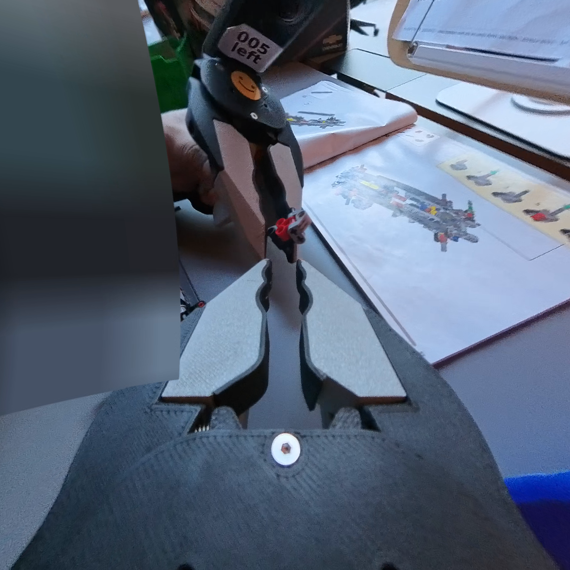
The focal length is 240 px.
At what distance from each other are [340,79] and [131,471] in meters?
0.665

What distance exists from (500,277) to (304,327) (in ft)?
0.570

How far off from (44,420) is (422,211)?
36.8 cm

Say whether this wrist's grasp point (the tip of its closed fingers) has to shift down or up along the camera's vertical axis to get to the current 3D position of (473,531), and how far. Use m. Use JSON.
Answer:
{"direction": "down", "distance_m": 0.055}

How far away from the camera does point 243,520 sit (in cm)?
4.1

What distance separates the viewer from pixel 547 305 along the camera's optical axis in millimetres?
157

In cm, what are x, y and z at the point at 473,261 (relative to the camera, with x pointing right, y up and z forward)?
(14.8, 1.8, 18.7)

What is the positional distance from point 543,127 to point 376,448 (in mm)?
387

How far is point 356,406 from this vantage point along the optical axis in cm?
6.3

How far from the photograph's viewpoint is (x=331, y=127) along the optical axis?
30.8cm

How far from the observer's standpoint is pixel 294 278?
0.715 feet

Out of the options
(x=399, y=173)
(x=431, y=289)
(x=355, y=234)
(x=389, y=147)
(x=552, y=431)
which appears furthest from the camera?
(x=389, y=147)

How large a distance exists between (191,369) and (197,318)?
24 millimetres

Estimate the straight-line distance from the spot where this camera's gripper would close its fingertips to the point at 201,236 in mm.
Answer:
167

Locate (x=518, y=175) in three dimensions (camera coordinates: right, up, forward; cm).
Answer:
(21.9, 10.3, 22.5)

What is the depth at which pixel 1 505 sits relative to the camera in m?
0.161

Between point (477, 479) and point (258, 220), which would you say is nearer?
point (477, 479)

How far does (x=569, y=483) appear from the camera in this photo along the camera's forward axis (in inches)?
4.05

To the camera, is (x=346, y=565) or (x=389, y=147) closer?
(x=346, y=565)

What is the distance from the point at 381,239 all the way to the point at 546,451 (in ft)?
0.543

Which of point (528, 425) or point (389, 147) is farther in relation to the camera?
point (389, 147)

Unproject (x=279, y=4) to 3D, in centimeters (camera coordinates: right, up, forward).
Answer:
(-0.3, 17.1, 14.6)

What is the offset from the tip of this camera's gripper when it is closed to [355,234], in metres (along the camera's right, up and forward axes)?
(0.068, 0.034, 0.075)

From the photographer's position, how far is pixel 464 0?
0.232 m

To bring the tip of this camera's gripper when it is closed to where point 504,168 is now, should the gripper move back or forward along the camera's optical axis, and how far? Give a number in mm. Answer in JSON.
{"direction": "forward", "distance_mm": 81}

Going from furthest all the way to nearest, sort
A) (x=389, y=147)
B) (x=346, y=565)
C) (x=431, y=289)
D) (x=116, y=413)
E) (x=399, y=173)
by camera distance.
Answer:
(x=389, y=147)
(x=399, y=173)
(x=431, y=289)
(x=116, y=413)
(x=346, y=565)

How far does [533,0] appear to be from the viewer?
19.4 centimetres
